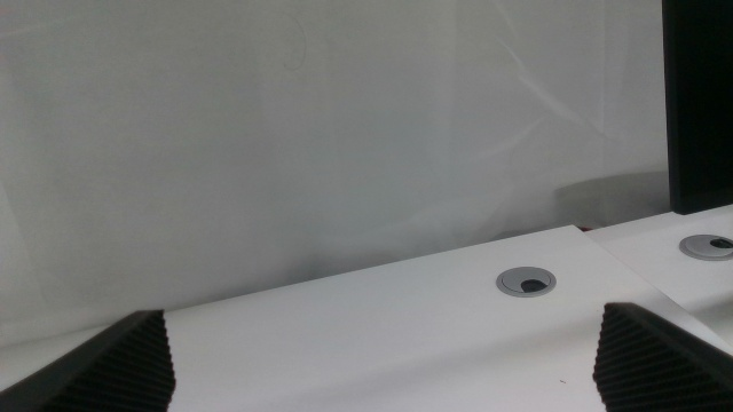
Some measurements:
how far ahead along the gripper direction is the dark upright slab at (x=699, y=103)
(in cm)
30.3
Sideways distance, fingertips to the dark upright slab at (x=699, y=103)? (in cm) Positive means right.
+24.7
